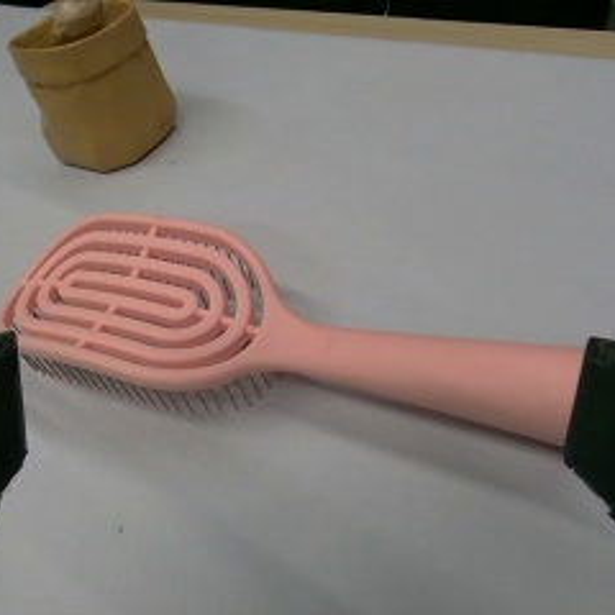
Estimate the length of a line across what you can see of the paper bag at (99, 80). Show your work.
True size ~ 7.3 cm
Edges: (40, 106), (156, 57)
Apparent size = sqrt((156 - 40)**2 + (106 - 57)**2) = 126 px
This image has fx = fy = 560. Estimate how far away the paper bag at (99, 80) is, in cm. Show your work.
Distance = focal length * true size / apparent size = 560 * 7.3 / 126 = 32.4 cm
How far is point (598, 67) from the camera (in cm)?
33.3
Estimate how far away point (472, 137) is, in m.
0.304
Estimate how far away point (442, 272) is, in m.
0.237
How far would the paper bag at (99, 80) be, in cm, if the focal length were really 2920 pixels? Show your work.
Distance = focal length * true size / apparent size = 2920 * 7.3 / 126 = 169.2 cm
